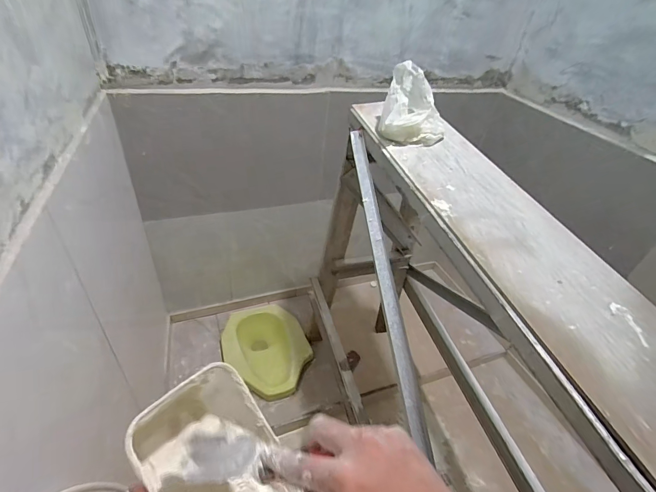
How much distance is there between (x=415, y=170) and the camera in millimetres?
750

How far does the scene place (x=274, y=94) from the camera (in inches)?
50.78

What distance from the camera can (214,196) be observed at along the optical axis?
4.636 feet

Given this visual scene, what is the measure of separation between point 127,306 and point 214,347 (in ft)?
1.470

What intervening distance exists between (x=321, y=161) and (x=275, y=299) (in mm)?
729

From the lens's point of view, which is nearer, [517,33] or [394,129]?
[394,129]

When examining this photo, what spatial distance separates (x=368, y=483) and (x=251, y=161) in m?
1.300

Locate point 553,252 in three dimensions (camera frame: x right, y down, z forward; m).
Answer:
(0.366, 0.011, 0.590)

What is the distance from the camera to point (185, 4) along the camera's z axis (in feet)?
3.376

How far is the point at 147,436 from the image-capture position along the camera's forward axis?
14.29 inches

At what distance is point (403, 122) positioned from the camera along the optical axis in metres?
0.777

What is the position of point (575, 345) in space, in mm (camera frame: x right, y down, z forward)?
(319, 128, 467)

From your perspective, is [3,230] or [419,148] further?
[419,148]

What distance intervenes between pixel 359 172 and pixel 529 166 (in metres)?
1.104

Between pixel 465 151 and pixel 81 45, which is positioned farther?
pixel 81 45

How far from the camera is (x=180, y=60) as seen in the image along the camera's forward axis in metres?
1.102

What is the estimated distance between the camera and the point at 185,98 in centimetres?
116.6

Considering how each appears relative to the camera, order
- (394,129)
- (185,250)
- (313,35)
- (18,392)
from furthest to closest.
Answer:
(185,250)
(313,35)
(394,129)
(18,392)

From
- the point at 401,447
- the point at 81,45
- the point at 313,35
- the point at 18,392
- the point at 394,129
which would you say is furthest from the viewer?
the point at 313,35

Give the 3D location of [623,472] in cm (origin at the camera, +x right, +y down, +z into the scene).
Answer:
(30.9, 23.7, 38.1)

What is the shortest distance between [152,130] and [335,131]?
2.120ft

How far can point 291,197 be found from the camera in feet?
5.010

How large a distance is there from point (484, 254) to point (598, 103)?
1.125m
